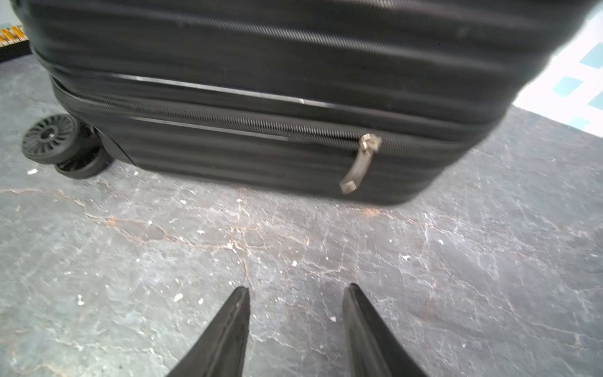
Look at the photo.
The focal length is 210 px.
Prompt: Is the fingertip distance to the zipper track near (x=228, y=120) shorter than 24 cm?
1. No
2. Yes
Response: 2. Yes

